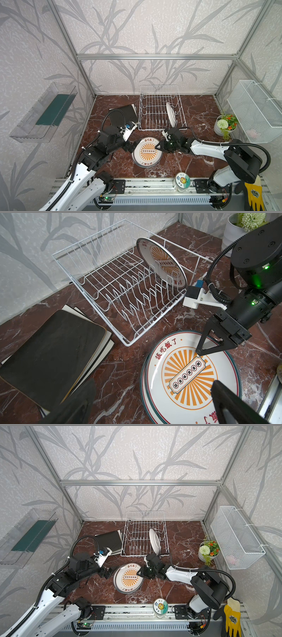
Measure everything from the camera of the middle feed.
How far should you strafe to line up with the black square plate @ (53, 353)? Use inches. 10.3 in to the left.
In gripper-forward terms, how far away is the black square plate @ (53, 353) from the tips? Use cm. About 18.7 cm.
